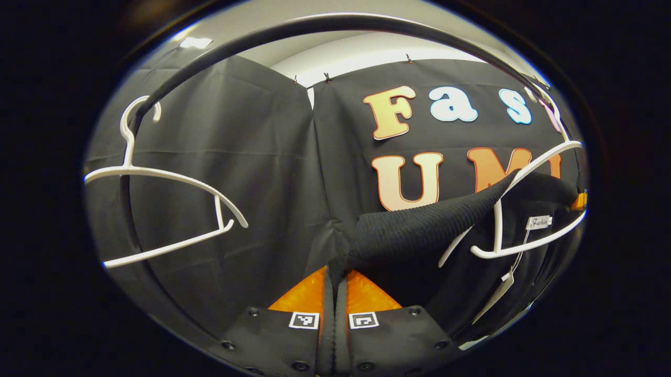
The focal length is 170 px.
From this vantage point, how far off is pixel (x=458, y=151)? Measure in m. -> 0.535
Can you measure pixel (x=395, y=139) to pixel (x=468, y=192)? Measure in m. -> 0.409
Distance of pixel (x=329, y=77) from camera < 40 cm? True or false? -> False
